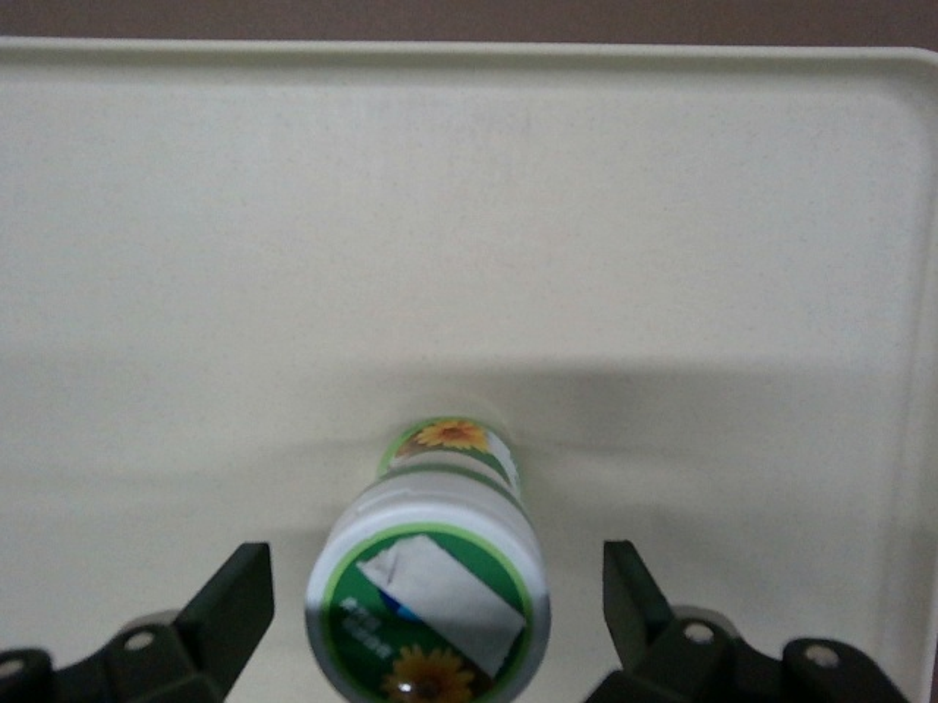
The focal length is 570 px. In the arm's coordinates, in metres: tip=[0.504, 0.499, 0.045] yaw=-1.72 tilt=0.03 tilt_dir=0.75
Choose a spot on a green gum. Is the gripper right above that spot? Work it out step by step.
Green gum: pixel (427, 604)
Going straight down, the gripper lands at: (440, 546)
Offset right in the picture ≈ 0.001 m
Offset up in the picture ≈ 0.006 m (as if seen from straight overhead; perspective puts the point's pixel below the landing spot)
Picture right, in the arm's axes = (cos(yaw), sin(yaw)) = (cos(-1.72), sin(-1.72)) = (-0.149, -0.989)
Picture up, in the arm's axes = (-sin(yaw), cos(yaw)) = (0.989, -0.149)
Move = offset right * picture right + offset up * picture up = 0.001 * (-0.149, -0.989) + 0.006 * (0.989, -0.149) = (0.006, -0.002) m
Target = tip + move = (0.504, 0.499) + (0.006, -0.002) = (0.510, 0.497) m
Distance to move = sqrt(0.006^2 + (-0.002)^2) = 0.006 m
Lined up (within 0.02 m)? 0.006 < 0.02, so yes
